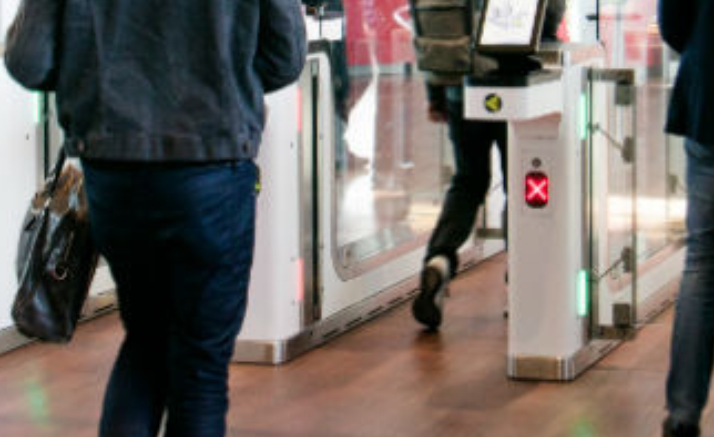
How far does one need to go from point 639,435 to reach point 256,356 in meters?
1.38

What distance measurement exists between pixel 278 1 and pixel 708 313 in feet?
6.12

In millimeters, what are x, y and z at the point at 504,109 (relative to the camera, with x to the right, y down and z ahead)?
(389, -287, 5066)

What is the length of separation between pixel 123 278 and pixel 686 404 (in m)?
1.92

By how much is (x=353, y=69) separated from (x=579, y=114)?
127 cm

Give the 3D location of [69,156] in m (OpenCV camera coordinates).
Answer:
(-0.50, -0.11, 3.33)

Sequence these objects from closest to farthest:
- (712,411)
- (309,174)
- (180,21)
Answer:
(180,21) < (712,411) < (309,174)

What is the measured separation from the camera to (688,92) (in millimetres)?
4559

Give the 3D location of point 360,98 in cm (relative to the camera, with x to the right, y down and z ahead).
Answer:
(1, -42, 676)

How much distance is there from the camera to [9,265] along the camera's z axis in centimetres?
596

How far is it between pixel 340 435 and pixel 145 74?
1.90 metres

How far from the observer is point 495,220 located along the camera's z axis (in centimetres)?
767

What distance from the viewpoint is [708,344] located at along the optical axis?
469 cm

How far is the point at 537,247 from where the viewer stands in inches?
219

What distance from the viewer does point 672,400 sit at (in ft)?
15.6

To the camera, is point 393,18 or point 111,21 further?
point 393,18

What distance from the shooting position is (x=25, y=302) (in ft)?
11.2

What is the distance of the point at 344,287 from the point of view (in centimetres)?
636

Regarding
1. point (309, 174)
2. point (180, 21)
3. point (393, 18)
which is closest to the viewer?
point (180, 21)

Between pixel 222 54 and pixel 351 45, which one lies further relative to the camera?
pixel 351 45

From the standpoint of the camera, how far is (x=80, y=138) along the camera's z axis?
125 inches

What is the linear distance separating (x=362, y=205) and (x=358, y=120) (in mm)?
295
